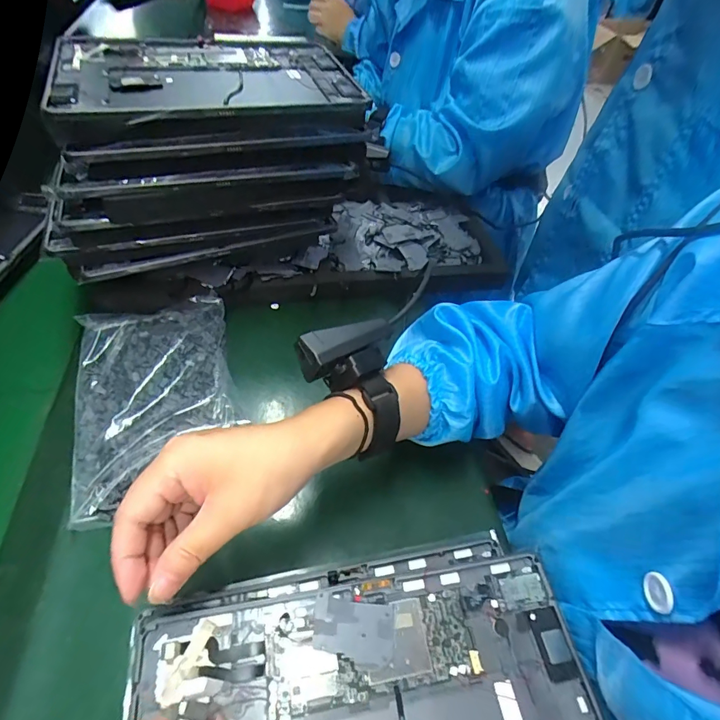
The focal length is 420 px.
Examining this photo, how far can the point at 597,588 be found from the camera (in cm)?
25.9

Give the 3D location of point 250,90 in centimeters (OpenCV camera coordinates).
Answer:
(-9.7, -23.8, 36.8)

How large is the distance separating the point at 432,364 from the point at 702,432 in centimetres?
16.7

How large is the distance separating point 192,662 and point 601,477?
0.265 meters

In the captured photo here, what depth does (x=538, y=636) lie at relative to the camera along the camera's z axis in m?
0.260

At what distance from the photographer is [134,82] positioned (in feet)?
1.129

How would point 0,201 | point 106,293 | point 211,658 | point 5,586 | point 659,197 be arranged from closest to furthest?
point 211,658, point 5,586, point 659,197, point 106,293, point 0,201

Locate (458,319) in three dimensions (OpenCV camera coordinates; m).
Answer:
(0.079, -0.032, 0.334)

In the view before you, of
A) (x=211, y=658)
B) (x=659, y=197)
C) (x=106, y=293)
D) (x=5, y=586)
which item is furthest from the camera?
(x=106, y=293)

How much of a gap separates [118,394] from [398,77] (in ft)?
2.134

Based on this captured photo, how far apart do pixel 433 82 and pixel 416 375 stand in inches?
21.75

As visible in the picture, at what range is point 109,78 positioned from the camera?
34.9 centimetres

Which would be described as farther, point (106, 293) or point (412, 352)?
point (106, 293)

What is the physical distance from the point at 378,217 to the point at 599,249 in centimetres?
27.4

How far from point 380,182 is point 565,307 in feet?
1.366

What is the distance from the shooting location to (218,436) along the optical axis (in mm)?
236

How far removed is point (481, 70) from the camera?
1.668ft

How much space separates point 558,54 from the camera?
1.668 feet

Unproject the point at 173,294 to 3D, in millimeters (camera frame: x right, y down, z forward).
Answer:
(-205, -71, 458)

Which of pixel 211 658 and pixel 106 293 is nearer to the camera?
pixel 211 658

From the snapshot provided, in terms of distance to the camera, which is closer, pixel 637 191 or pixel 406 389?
pixel 406 389

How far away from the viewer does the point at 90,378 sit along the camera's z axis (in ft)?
1.286

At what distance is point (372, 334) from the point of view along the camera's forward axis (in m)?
0.298
